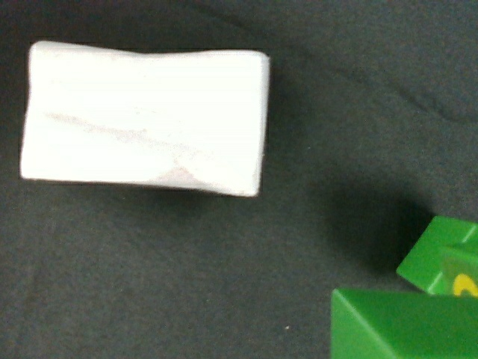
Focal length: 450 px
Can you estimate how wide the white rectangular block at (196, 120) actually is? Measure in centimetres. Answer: about 5.3 cm
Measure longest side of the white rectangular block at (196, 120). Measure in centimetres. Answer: about 9.7 cm
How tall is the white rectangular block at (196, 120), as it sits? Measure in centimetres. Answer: about 3.1 cm
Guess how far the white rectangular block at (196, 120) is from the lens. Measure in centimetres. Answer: about 17.6 cm
